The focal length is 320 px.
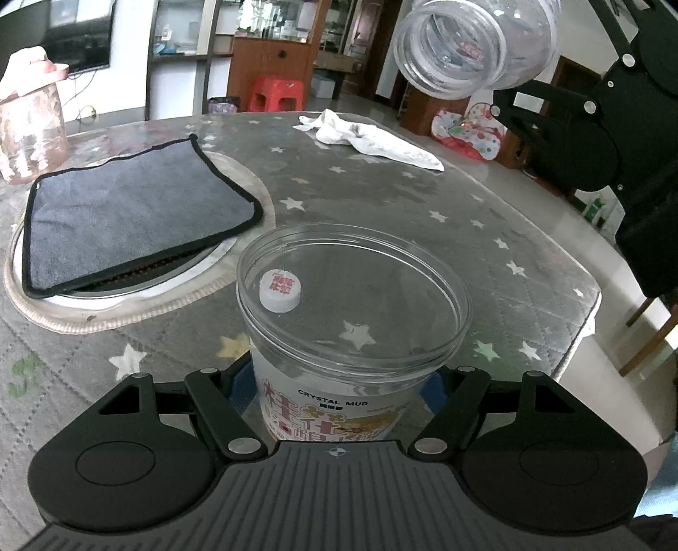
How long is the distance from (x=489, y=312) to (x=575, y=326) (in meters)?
0.14

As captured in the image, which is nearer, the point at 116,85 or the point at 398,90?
the point at 116,85

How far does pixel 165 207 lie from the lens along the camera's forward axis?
10.87 inches

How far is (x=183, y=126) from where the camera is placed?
0.45 m

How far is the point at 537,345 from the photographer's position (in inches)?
9.79

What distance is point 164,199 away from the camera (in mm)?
285

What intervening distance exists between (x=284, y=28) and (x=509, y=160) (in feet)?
10.39

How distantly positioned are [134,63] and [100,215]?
2032mm

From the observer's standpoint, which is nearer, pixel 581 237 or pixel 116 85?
pixel 116 85

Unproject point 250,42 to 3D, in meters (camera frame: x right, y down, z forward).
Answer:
(-0.613, -1.703, 1.748)

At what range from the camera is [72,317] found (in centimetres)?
16.4

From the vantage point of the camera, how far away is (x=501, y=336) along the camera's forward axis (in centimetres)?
24.7

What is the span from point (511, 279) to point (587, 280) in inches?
8.11

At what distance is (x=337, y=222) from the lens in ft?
1.04

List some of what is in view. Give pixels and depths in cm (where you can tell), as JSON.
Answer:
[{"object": "grey cloth", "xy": [131, 216], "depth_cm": 25.5}, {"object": "pink jar", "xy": [30, 132]}, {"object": "white rag", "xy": [369, 140], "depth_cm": 51.5}, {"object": "wide clear jar", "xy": [352, 305]}, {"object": "white bottle cap", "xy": [281, 290]}]

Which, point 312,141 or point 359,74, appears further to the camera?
point 359,74

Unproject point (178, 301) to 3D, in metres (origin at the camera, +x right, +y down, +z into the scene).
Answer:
(-0.109, 0.016, 0.201)

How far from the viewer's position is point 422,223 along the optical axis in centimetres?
36.2
